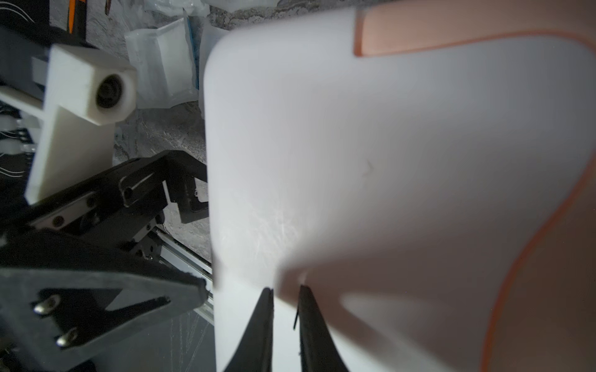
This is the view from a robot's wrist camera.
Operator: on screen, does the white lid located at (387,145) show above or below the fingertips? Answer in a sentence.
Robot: The white lid located at (387,145) appears above the fingertips in the photo.
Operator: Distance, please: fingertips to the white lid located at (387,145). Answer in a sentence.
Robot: Right now, the white lid located at (387,145) is 7.5 centimetres from the gripper tips.
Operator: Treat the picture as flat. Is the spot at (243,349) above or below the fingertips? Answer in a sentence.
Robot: In the picture, the spot at (243,349) is below the fingertips.
